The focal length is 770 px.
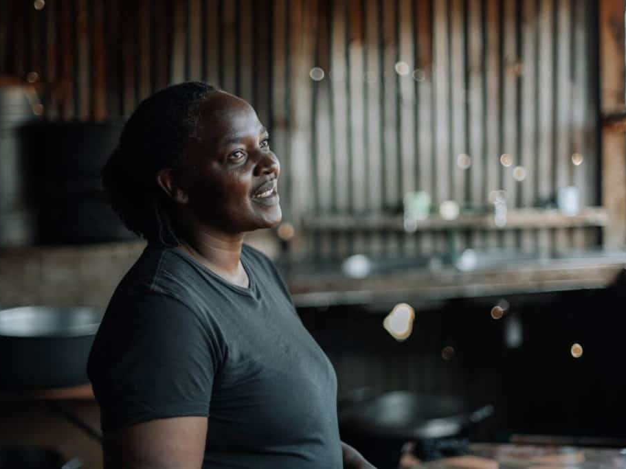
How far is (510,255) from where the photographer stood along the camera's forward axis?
4900 millimetres

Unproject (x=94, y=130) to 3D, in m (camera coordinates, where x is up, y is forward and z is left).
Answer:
(0.47, 3.46, 0.99)

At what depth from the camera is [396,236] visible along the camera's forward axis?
490 cm

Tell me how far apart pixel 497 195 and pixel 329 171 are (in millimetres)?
1091

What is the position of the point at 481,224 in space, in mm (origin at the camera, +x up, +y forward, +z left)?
(60, 4818, -1049)

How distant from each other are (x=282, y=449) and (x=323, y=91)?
3.66 meters

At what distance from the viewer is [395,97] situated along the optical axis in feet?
16.0

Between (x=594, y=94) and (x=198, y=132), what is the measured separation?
4185mm

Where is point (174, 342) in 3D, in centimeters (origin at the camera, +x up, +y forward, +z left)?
(-17, 121, 22)

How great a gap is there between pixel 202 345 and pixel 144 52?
3.82 metres

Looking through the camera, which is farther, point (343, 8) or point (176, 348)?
point (343, 8)

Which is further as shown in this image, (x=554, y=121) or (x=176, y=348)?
(x=554, y=121)

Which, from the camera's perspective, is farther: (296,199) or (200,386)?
(296,199)

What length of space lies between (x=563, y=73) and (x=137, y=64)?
271 cm

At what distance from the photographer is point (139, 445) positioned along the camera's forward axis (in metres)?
1.18

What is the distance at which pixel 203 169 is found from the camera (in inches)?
56.0

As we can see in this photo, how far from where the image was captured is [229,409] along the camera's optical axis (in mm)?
1314

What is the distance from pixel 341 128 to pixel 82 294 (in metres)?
2.06

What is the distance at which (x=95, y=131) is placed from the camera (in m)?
3.46

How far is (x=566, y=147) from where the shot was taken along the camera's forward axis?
197 inches

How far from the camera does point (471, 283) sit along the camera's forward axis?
4072 mm
